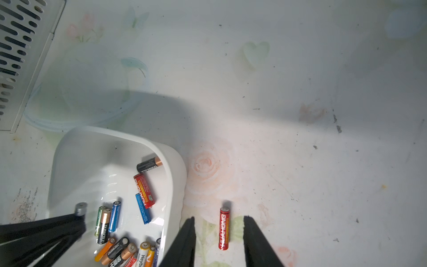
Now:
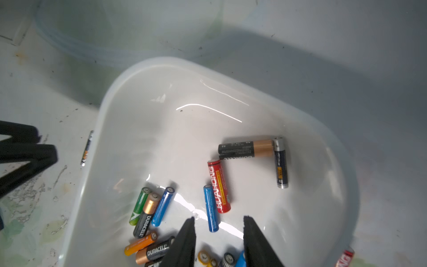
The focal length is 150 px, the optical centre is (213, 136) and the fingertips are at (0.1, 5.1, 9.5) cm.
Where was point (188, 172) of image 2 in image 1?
[125, 187]
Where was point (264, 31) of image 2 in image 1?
[152, 90]
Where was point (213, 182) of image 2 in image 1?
[138, 189]
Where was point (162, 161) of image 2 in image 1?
[109, 184]
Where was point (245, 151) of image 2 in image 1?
[151, 163]
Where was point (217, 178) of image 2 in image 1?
[139, 185]
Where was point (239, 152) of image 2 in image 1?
[147, 165]
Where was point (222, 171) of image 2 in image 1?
[143, 180]
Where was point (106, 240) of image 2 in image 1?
[79, 250]
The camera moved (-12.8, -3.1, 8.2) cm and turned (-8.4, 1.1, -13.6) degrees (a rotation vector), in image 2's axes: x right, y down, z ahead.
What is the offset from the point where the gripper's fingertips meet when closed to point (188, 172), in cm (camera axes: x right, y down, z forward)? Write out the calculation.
Same point in image 1: (125, 187)
Lens distortion: small
Corrected for the turn = (125, 187) rotated by (8.4, -1.1, 13.6) degrees = (117, 142)
Shift in x = 117 - 188 = -71 px
Pixels from centre = 117 - 213 = -96 px
Depth = (focal length * move right - pixels from centre * move ahead) / shift = (150 * (-12.8) - (-96) * 8.2) / (-71) = (-1920 - (-787.2)) / (-71) = -1132.8 / (-71) = 16.0 cm
Right of the camera ≈ -2.7 cm
Down from the camera ≈ 3.5 cm
Offset = (right, down, depth) - fingertips = (-2.7, 3.5, 16.0) - (0.1, 5.1, 9.5) = (-2.8, -1.6, 6.5) cm
If I closed now, would that point be between the fingertips? no
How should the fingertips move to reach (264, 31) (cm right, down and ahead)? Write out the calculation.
Same point in image 1: (152, 90)
Lens distortion: small
Corrected for the turn = (152, 90) rotated by (8.4, -1.1, 13.6) degrees = (161, 50)
Shift in x = 161 - 264 = -103 px
Pixels from centre = 161 - 213 = -52 px
Depth = (focal length * move right - pixels from centre * move ahead) / shift = (150 * (-12.8) - (-52) * 8.2) / (-103) = (-1920 - (-426.4)) / (-103) = -1493.6 / (-103) = 14.5 cm
Right of the camera ≈ 5.0 cm
Down from the camera ≈ -9.5 cm
Offset = (right, down, depth) - fingertips = (5.0, -9.5, 14.5) - (0.1, 5.1, 9.5) = (4.9, -14.6, 5.0) cm
If I closed now, would that point be between the fingertips? no
